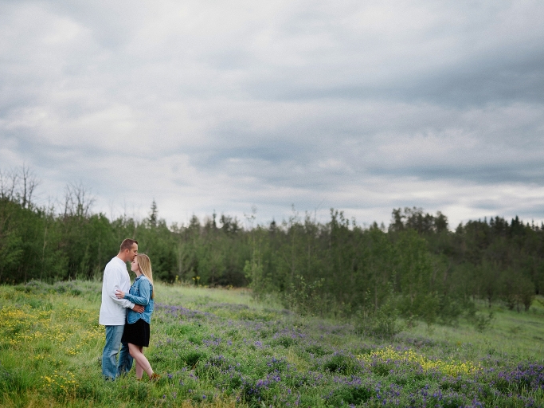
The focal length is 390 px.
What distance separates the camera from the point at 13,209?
21431 mm

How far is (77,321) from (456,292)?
26.2 m

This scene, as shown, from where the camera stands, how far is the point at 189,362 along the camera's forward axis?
789 centimetres

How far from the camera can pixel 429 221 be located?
70.3m

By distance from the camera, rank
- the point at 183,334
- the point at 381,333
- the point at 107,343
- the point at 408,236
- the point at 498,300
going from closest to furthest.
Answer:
1. the point at 107,343
2. the point at 183,334
3. the point at 381,333
4. the point at 408,236
5. the point at 498,300

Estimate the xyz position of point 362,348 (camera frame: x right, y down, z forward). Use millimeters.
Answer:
(2543, 4062, 10881)

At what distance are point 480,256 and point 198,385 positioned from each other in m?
58.8

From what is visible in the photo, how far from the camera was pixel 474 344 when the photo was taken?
15.5 m

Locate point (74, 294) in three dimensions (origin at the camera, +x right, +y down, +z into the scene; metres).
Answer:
(-7.97, 3.66, 15.44)

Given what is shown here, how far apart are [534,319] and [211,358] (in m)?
36.2

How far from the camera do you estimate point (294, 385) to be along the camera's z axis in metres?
6.95

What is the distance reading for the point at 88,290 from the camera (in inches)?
631

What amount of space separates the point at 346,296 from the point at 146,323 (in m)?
12.5

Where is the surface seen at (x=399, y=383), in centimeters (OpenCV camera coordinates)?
(241, 341, 737)

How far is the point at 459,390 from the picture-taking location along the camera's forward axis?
7001mm

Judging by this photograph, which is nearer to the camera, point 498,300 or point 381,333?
point 381,333

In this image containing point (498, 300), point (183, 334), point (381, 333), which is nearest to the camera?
point (183, 334)

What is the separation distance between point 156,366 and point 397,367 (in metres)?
5.06

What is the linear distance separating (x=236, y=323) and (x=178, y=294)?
7.39m

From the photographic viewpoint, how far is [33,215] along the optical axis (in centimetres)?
2303

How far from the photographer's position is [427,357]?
10.5m

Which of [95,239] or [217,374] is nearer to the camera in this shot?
[217,374]
